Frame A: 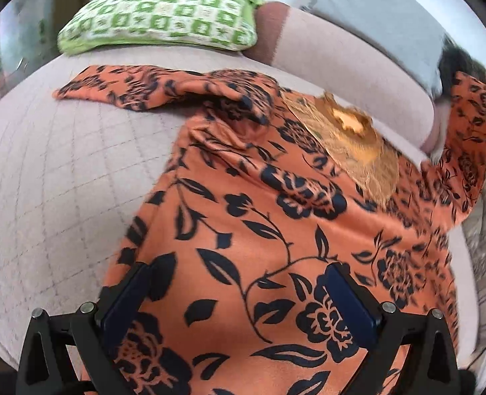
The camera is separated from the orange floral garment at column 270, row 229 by 153mm.
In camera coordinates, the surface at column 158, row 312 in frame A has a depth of 96mm.
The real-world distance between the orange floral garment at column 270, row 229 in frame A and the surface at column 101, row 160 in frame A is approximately 156mm.
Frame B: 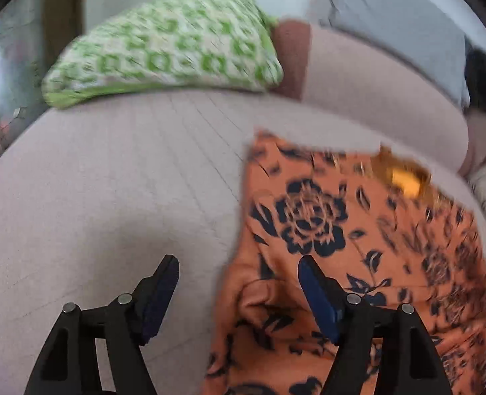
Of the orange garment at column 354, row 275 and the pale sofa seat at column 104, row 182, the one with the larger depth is the pale sofa seat.
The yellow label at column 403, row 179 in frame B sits 241mm from the camera.
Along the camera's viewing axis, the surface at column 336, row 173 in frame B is 221mm out.
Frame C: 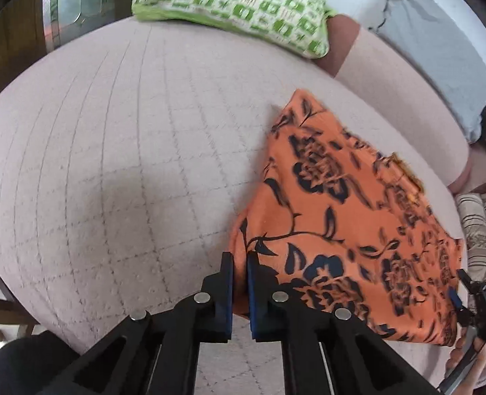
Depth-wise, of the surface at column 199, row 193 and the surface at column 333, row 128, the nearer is the surface at column 199, row 193.
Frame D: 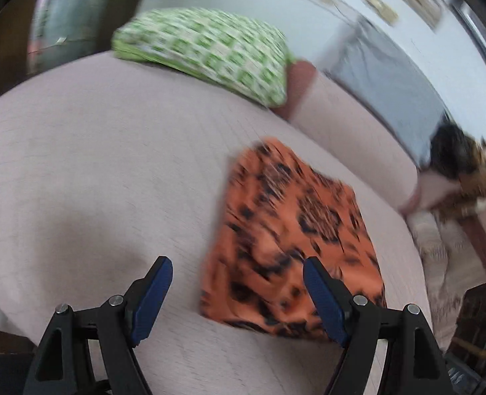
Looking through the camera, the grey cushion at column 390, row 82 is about 566mm away.
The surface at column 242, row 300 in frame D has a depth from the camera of 155mm.
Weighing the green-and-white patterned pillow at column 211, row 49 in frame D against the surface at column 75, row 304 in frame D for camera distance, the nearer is the surface at column 75, row 304 in frame D.
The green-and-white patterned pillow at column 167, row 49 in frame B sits 271mm from the camera.
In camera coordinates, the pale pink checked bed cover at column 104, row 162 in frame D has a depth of 202mm.
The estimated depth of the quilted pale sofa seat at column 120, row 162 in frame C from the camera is 155mm.
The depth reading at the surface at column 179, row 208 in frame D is 217mm.
